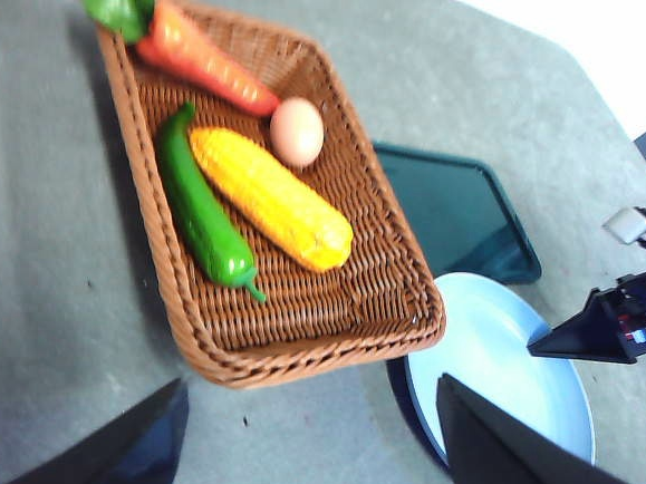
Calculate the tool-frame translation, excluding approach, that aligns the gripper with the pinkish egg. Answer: left 1.4cm / up 3.3cm
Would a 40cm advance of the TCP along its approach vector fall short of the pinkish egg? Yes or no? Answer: no
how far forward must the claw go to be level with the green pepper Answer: 20.7cm
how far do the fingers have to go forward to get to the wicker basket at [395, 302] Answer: 23.6cm
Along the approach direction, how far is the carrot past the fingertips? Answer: 29.6cm
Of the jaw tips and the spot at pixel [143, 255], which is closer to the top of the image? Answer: the spot at pixel [143, 255]
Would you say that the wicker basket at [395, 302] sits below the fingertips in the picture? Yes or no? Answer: no
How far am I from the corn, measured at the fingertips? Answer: 23.9cm
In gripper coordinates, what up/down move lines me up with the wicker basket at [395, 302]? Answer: down 8.4cm
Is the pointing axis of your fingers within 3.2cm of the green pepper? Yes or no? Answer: no
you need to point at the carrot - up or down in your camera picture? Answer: up
